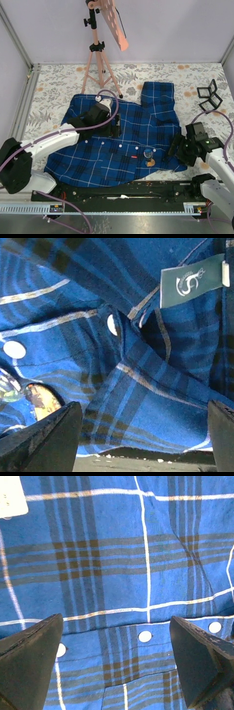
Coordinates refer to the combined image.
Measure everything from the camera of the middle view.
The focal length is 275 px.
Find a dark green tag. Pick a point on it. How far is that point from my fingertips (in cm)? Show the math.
Where the fingertips would meet: pixel (144, 405), depth ≈ 14.9 cm
Dark green tag: pixel (192, 279), depth ≈ 11.4 cm
Ahead = object depth - fingertip depth = 11.4 - 14.9 = -3.5 cm
Right of the fingertips ≈ 2.0 cm
Down from the fingertips ≈ -5.7 cm
Total distance = √(ahead² + right² + down²) = √((-3.5)² + 2.0² + (-5.7)²) = 7.0 cm
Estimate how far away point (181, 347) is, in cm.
13.9
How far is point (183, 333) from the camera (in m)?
0.135
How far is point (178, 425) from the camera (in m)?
0.144
